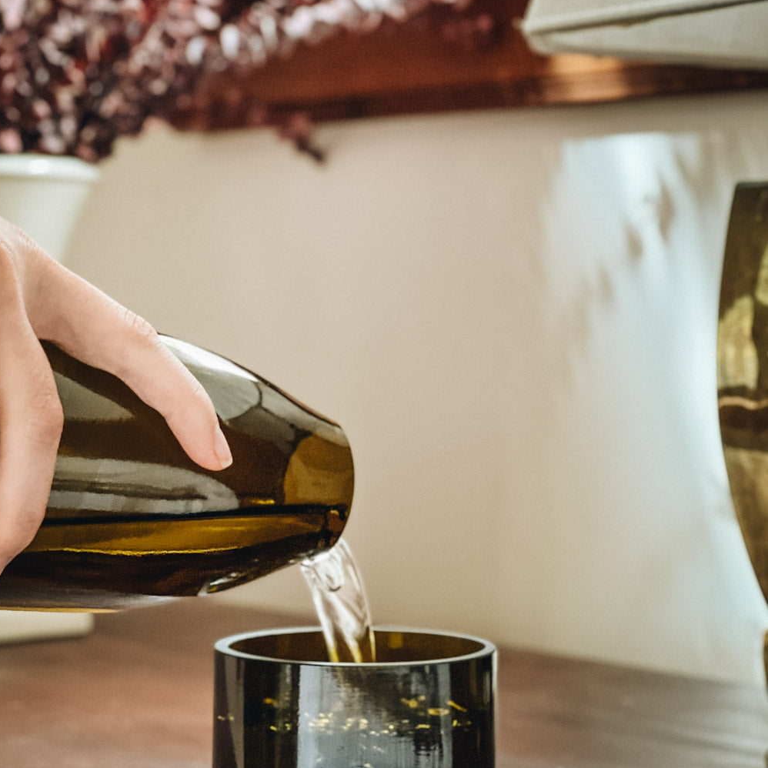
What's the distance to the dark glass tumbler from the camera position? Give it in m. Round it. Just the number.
0.59
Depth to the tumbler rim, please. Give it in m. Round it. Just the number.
0.60
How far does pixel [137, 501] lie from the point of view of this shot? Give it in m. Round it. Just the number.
0.58
